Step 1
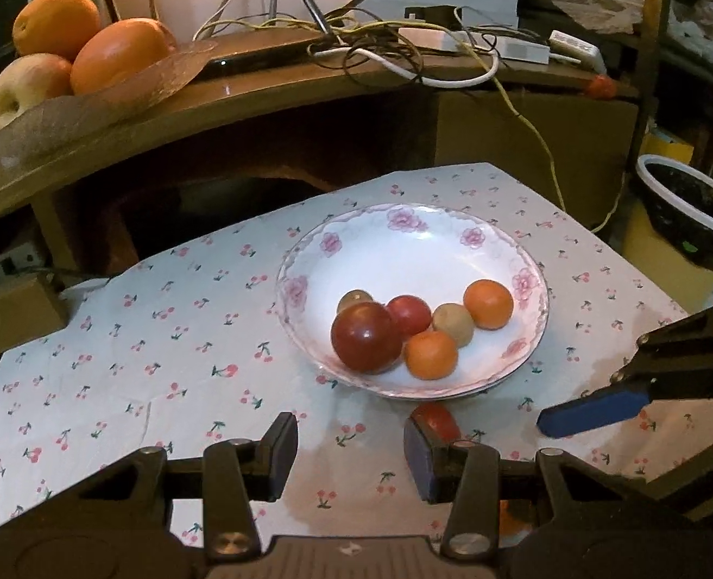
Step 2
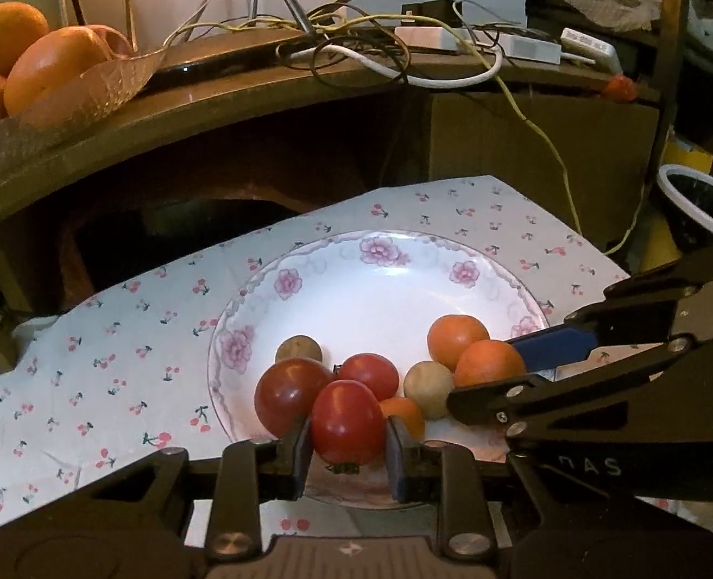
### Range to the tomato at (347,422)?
137 mm

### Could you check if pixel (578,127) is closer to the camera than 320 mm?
no

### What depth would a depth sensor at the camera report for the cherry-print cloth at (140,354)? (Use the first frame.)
264 mm

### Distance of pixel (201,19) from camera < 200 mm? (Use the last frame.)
no

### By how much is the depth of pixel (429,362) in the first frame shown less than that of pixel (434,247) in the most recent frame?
40 mm

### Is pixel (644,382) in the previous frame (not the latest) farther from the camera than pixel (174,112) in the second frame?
no

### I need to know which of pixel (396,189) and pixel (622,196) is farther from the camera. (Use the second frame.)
pixel (622,196)

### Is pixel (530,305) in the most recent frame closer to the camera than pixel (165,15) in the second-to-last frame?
yes

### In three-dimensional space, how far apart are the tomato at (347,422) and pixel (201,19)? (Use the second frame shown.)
650 mm

